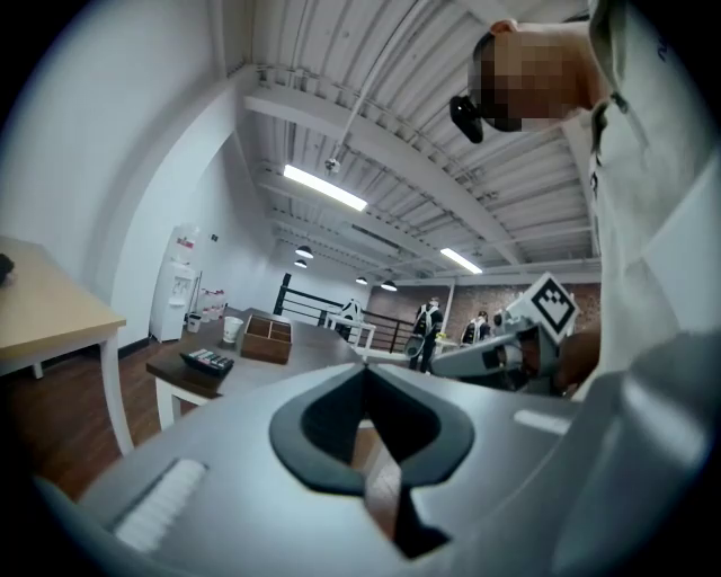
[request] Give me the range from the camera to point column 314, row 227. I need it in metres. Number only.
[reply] 4.98
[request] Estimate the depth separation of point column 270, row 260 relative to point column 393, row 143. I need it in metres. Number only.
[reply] 3.49
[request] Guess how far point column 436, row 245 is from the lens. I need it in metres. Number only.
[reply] 4.18
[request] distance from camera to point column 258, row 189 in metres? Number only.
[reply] 3.04
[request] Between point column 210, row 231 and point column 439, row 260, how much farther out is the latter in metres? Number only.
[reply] 2.38
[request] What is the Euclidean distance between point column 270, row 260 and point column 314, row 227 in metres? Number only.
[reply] 1.80
